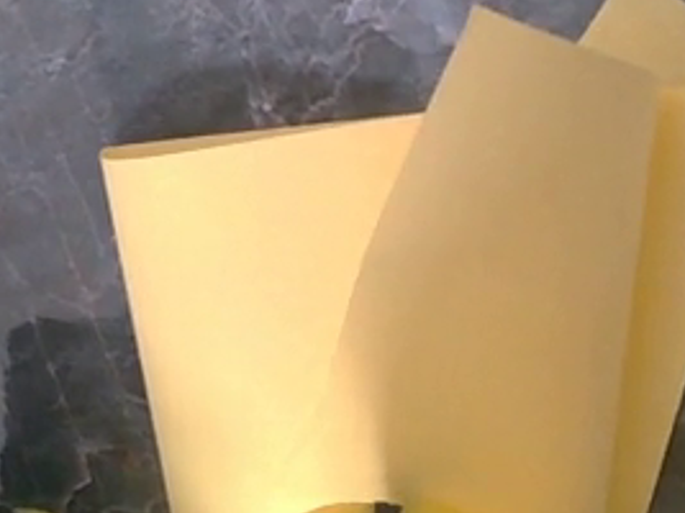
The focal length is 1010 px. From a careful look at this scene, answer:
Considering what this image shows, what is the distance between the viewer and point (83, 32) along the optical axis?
0.122 metres

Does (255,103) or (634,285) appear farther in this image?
(255,103)

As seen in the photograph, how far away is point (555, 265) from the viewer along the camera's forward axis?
0.084m

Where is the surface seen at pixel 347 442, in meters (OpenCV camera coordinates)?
(0.001, 0.019, 0.104)

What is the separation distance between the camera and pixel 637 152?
0.078 metres

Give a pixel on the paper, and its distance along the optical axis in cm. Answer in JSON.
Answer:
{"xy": [463, 247], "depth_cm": 8.9}

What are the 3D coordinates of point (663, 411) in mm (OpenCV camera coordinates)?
(27, 13, 83)

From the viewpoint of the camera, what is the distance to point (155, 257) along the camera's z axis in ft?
0.395

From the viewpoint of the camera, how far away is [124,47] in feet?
0.385

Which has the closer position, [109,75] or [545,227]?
[545,227]

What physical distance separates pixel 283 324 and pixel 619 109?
0.046m

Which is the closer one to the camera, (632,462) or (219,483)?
(632,462)

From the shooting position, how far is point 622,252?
0.081 meters

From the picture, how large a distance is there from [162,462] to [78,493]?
2.5 centimetres

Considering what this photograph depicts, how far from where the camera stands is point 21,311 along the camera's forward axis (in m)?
0.146

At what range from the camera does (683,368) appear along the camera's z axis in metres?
0.081

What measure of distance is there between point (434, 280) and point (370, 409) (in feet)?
0.054
